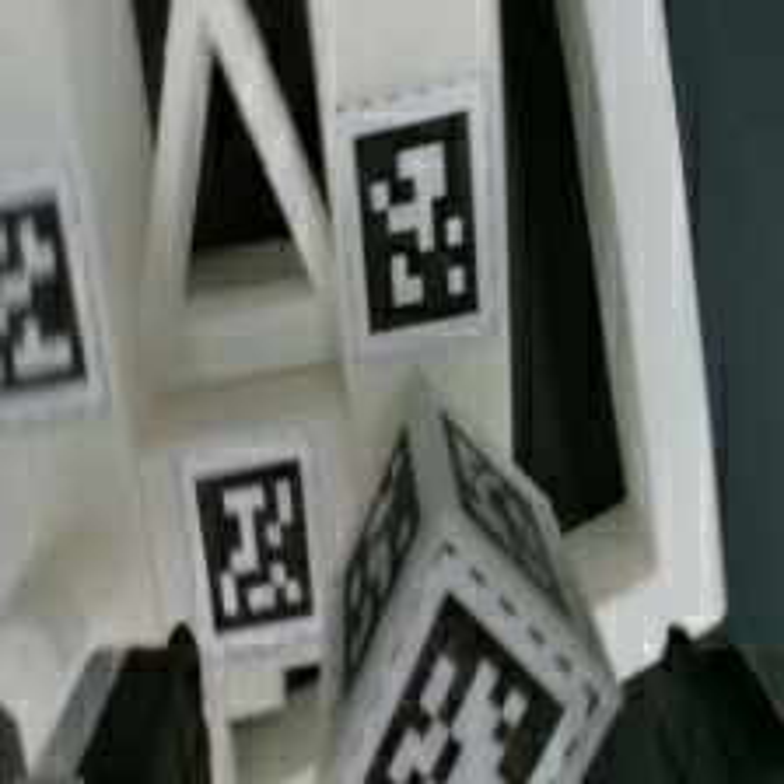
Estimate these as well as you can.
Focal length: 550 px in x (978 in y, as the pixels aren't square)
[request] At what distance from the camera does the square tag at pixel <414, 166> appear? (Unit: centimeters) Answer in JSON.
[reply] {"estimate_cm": 9.4}
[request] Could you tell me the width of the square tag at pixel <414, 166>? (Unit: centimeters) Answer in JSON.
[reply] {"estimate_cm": 2.5}
